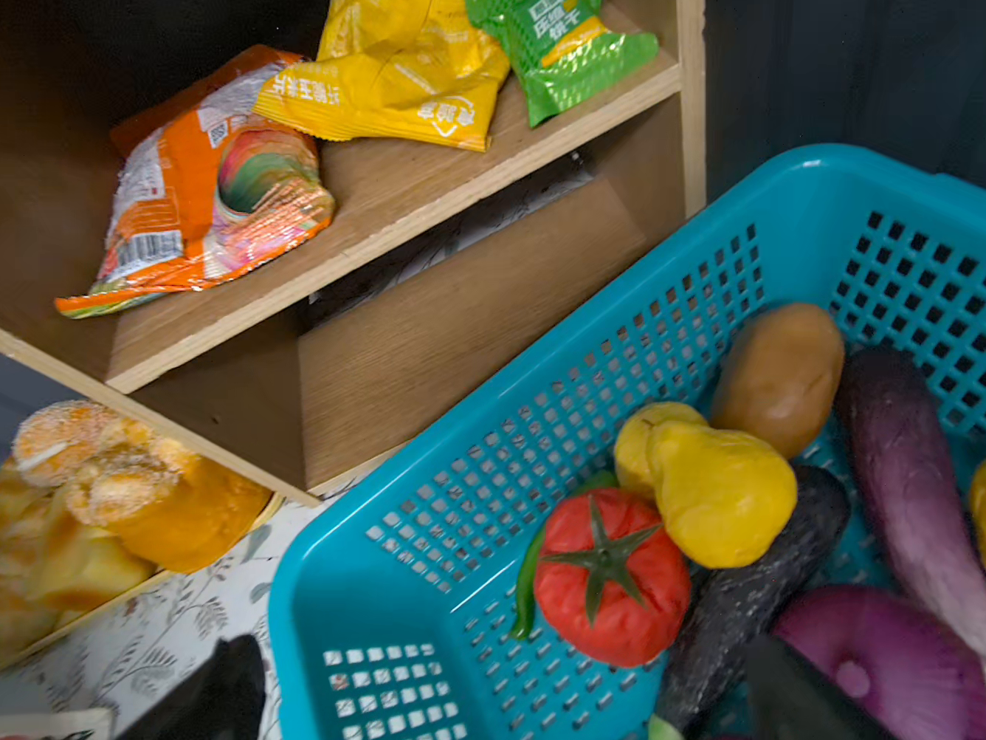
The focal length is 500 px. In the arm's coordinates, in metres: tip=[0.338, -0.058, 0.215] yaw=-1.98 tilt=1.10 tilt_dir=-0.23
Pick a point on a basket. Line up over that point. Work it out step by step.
Basket: at (448, 727)
Where the gripper would land: (629, 716)
Error right in the picture ≈ -0.086 m
Error up in the picture ≈ -0.003 m
Picture right, in the arm's axes = (cos(yaw), sin(yaw)) = (cos(-1.98), sin(-1.98)) = (-0.398, -0.917)
Picture up, in the arm's axes = (-sin(yaw), cos(yaw)) = (0.917, -0.398)
Move = error right × picture right + error up × picture up = -0.086 × (-0.398, -0.917) + (-0.003) × (0.917, -0.398) = (0.031, 0.080) m
Goal = tip + move = (0.338, -0.058) + (0.031, 0.080) = (0.369, 0.022) m
Distance to move = √(0.031² + 0.080²) = 0.086 m
Lined up before moving (within 0.02 m)? 0.086 ≥ 0.02, so no
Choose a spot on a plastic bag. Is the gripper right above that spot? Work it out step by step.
Plastic bag: at (409, 74)
Where the gripper would land: (629, 716)
Error right in the picture ≈ -0.043 m
Error up in the picture ≈ 0.227 m
Picture right, in the arm's axes = (cos(yaw), sin(yaw)) = (cos(-1.98), sin(-1.98)) = (-0.398, -0.917)
Picture up, in the arm's axes = (-sin(yaw), cos(yaw)) = (0.917, -0.398)
Move = error right × picture right + error up × picture up = -0.043 × (-0.398, -0.917) + 0.227 × (0.917, -0.398) = (0.225, -0.051) m
Goal = tip + move = (0.338, -0.058) + (0.225, -0.051) = (0.563, -0.109) m
Distance to move = √(0.225² + (-0.051)²) = 0.231 m
Lined up (within 0.02 m)? 0.231 ≥ 0.02, so no
